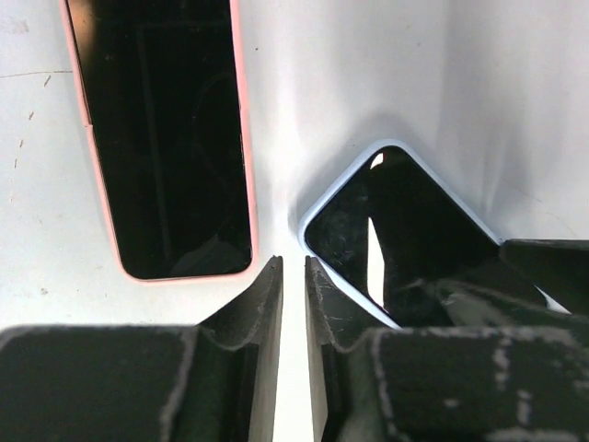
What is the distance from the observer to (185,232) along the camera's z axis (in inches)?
7.37

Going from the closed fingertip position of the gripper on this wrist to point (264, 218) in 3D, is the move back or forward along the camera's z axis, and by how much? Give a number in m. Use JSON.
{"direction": "forward", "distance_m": 0.049}

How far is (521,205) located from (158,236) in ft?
0.66

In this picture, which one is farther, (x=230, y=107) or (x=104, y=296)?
(x=104, y=296)

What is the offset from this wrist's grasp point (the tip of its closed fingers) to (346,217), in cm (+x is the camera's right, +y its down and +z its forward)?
(2.8, -2.1, 4.2)

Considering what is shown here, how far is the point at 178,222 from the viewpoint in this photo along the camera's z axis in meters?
0.19

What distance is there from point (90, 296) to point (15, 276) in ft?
0.14

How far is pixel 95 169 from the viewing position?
17.5 centimetres

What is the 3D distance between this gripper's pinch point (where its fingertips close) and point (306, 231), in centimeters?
4.5

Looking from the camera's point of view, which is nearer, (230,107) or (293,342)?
(230,107)

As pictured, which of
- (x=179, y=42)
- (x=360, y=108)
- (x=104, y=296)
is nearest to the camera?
(x=179, y=42)

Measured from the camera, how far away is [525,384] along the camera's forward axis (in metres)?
0.03

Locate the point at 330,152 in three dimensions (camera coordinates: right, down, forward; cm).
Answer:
(1.7, -3.8, 19.0)

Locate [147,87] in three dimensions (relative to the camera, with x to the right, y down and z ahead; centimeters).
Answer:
(-7.0, -6.3, 16.6)

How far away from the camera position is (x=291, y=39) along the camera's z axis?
0.567ft

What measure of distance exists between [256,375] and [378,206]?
0.14 meters

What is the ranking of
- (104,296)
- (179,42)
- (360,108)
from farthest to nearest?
(104,296), (360,108), (179,42)

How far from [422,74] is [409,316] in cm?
13.3

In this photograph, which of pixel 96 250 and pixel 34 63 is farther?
pixel 96 250

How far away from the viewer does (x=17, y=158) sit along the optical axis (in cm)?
18.3

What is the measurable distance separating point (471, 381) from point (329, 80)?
0.17 metres

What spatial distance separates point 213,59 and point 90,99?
6.1 cm

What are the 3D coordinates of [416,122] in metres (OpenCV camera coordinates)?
(0.062, -0.053, 0.187)

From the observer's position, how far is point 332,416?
64 millimetres

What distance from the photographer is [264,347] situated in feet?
0.25

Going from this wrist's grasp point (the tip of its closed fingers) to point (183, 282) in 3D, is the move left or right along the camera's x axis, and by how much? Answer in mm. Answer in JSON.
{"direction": "left", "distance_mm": 60}

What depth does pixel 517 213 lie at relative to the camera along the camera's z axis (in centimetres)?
20.5
